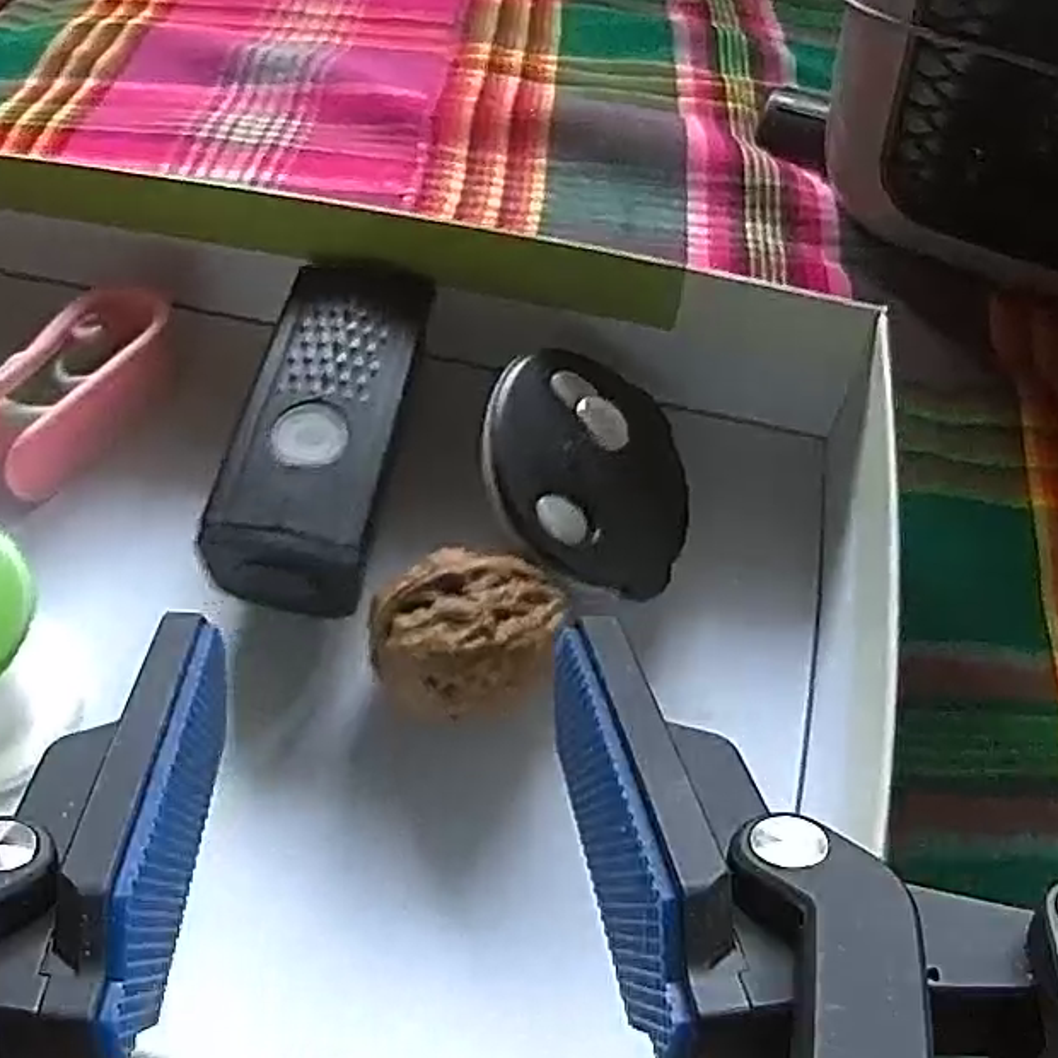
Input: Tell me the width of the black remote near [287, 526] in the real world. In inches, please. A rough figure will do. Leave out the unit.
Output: 1
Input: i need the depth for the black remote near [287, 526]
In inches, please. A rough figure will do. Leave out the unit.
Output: 6
